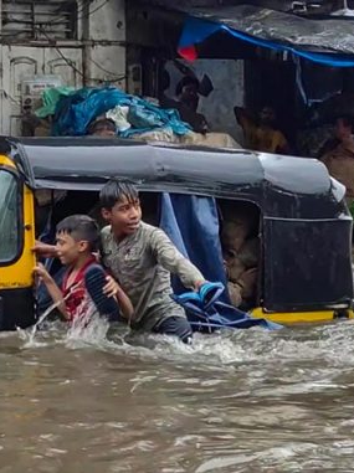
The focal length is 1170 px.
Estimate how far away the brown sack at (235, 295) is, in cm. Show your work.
Opposite edges: (232, 281), (236, 307)
Real size ~ 19.5 cm
Apparent size = sqrt((236 - 232)**2 + (307 - 281)**2) = 26 px
Depth = focal length * real size / apparent size = 1170 * 19.5 / 26 = 877.5 cm
